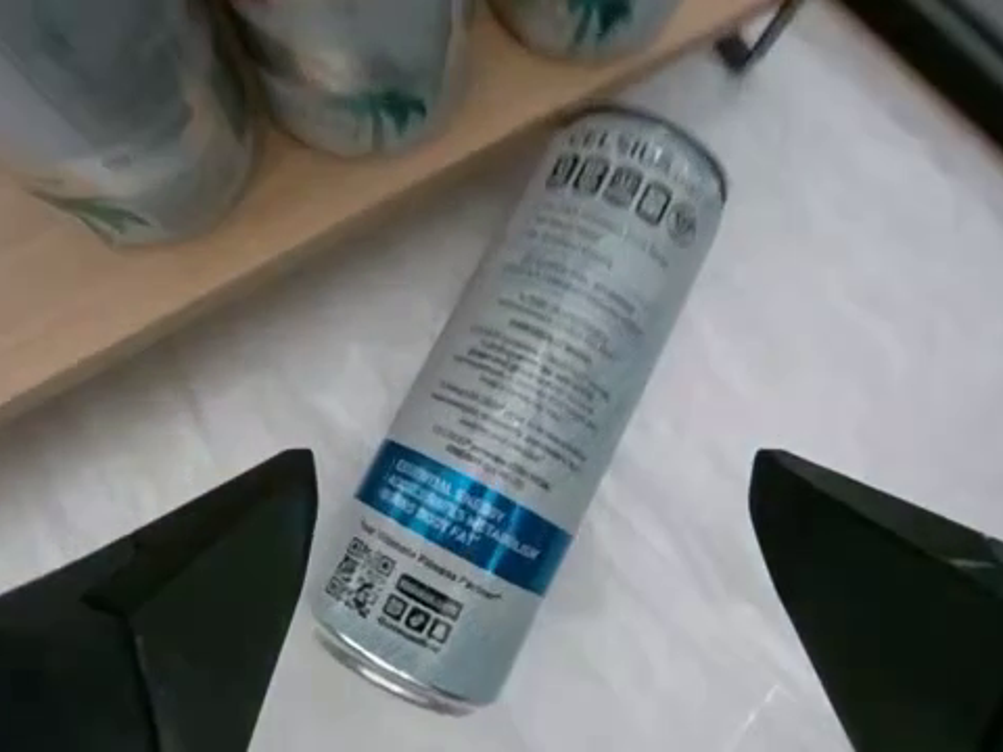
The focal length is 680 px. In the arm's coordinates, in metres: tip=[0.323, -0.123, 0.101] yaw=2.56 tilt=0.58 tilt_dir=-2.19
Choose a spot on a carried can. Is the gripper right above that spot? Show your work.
Carried can: pixel (86, 90)
Spot straight below the gripper: (515, 503)
Gap right in the picture ≈ -0.076 m
Gap up in the picture ≈ 0.065 m
Picture right, in the arm's axes = (cos(yaw), sin(yaw)) = (cos(2.56), sin(2.56)) = (-0.836, 0.549)
Picture up, in the arm's axes = (-sin(yaw), cos(yaw)) = (-0.549, -0.836)
Move = gap right · picture right + gap up · picture up = -0.076 · (-0.836, 0.549) + 0.065 · (-0.549, -0.836) = (0.028, -0.096) m
Goal = tip + move = (0.323, -0.123) + (0.028, -0.096) = (0.351, -0.219) m
Length of the move = √(0.028² + (-0.096)²) = 0.100 m
Lined up (within 0.02 m)? 0.100 ≥ 0.02, so no
